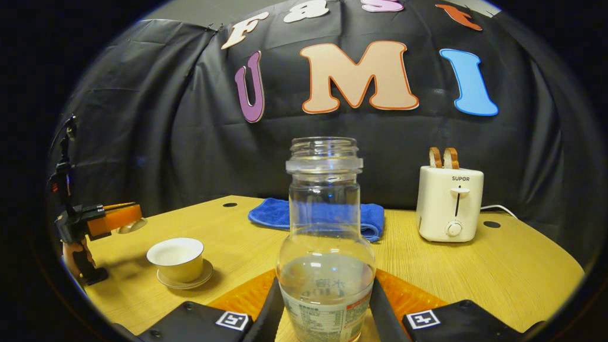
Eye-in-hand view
- Could you estimate how far pixel [377, 267] is from the camera?
- 20.6 cm.
- Could you estimate how far pixel [315, 247] is from the camera?
- 8.7 cm.
- Could you estimate how far pixel [490, 189] is from the camera?
- 32.0 cm.
- Could you estimate how far pixel [178, 115] is from the camera?
- 60.4 cm.
